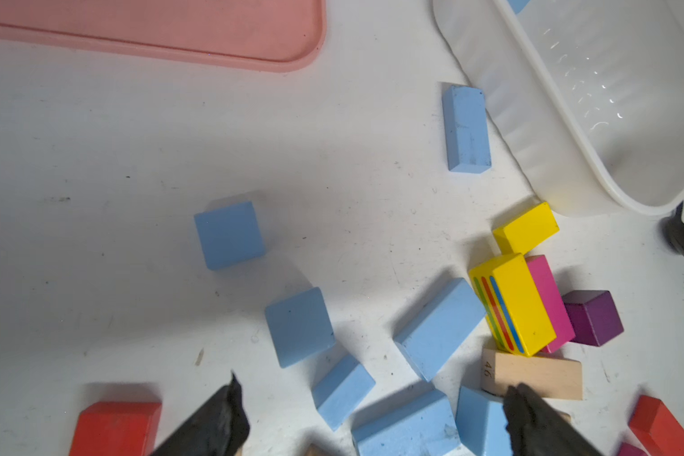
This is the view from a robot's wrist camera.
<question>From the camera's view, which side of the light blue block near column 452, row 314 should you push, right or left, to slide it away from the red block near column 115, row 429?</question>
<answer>left</answer>
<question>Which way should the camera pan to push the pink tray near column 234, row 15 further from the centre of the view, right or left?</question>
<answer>right</answer>
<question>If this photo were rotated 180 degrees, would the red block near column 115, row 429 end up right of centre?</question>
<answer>yes</answer>
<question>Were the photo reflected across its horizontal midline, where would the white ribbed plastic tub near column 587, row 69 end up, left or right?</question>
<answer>right</answer>
